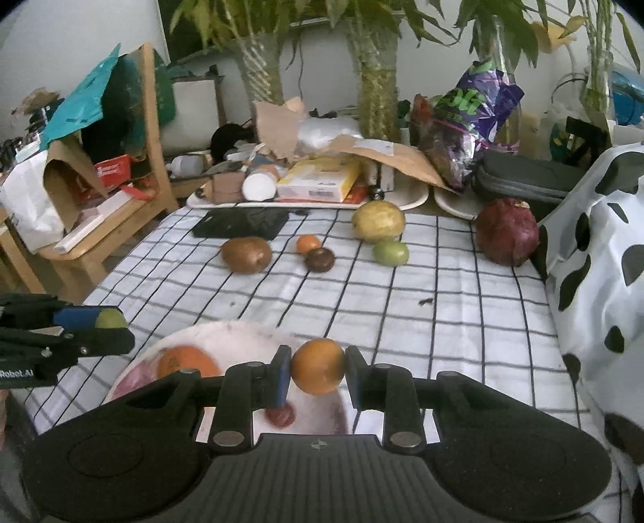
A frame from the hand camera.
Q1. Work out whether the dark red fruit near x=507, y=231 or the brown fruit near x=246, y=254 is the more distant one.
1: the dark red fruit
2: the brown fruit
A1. 2

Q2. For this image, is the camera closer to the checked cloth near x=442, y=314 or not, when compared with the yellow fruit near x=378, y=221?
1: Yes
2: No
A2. 1

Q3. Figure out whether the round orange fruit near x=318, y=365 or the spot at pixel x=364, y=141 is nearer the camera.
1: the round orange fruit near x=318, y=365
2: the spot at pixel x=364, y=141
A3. 1

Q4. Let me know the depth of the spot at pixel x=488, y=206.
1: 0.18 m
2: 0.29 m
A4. 2

